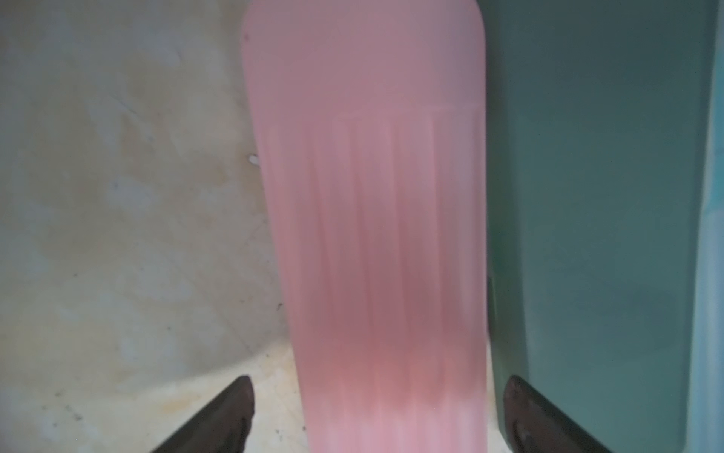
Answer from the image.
What's the depth of the green case at (588, 196) in this frame in centimetres? A rough figure will do. Don't use digits.

Ten centimetres.

What's the depth of the spot at (616, 98) in this frame in centimetres? A rough figure will do. Don't use digits.

Nine centimetres.

What's the depth of the spot at (451, 415) in this frame in centimetres? A rough figure will do. Don't use digits.

Eleven centimetres.

What's the depth of the spot at (174, 202) in this frame in centimetres? A rough figure will do. Don't use digits.

Ten centimetres.

